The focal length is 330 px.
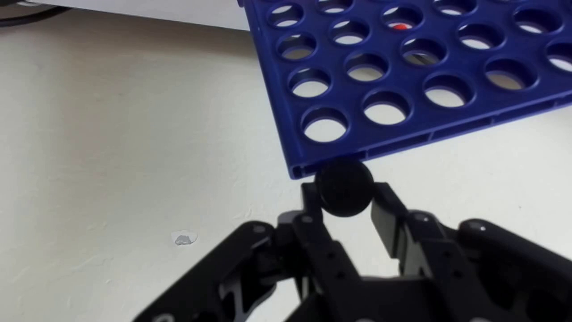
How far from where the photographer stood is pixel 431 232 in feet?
0.384

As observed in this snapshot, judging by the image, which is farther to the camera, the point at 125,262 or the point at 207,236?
the point at 207,236

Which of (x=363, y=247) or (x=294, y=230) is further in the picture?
(x=363, y=247)

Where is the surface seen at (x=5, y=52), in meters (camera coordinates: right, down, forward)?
(-0.264, -0.103, 0.307)

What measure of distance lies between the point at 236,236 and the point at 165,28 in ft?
1.142

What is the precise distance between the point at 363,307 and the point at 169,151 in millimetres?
271

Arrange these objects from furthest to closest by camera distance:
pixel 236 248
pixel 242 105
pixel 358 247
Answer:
pixel 242 105
pixel 358 247
pixel 236 248

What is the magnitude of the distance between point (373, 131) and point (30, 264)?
0.811ft

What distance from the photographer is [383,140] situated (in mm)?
171

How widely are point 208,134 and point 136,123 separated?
0.068 metres

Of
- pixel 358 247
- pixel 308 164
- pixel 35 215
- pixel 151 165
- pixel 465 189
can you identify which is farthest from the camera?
pixel 465 189

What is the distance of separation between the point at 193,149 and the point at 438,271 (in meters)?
0.268

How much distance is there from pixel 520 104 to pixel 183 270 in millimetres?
249

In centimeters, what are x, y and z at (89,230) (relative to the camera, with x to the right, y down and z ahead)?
(-15.3, 5.1, 25.2)

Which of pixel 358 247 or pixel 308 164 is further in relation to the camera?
pixel 358 247

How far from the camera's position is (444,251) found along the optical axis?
99 mm

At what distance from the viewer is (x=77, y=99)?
1.008 ft

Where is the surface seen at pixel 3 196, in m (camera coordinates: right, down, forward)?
(-0.214, 0.025, 0.247)

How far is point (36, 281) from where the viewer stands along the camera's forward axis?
0.738 ft

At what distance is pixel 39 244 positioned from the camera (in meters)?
0.237

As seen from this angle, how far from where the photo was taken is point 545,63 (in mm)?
179

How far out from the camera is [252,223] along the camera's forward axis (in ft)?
0.395

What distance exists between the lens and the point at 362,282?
0.285 ft
